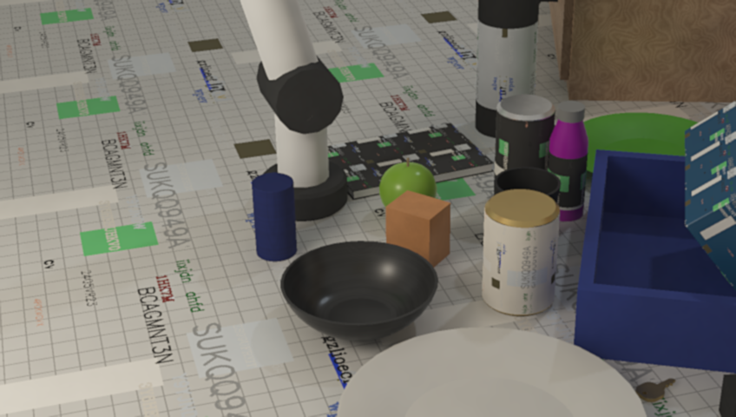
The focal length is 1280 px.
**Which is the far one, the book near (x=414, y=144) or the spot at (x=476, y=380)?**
the book near (x=414, y=144)

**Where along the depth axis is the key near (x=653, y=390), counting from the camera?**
117 cm

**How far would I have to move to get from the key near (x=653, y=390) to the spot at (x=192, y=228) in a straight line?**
56 cm

